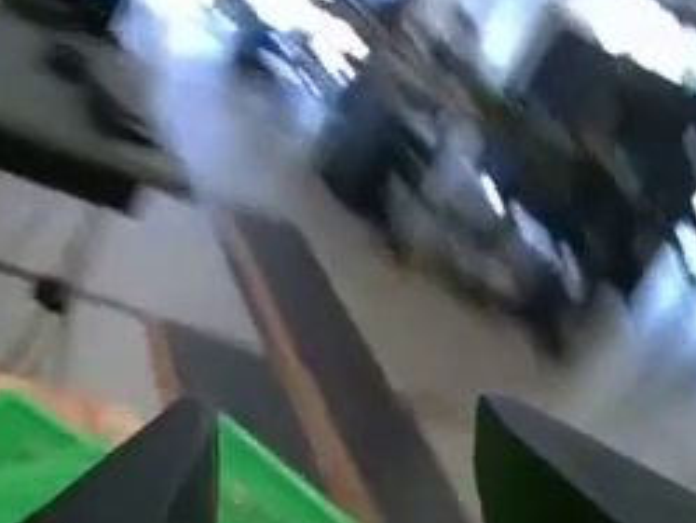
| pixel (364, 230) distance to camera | 4.20 m |
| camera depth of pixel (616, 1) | 3.92 m |
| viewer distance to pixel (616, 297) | 3.90 m |
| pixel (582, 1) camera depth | 3.94 m |
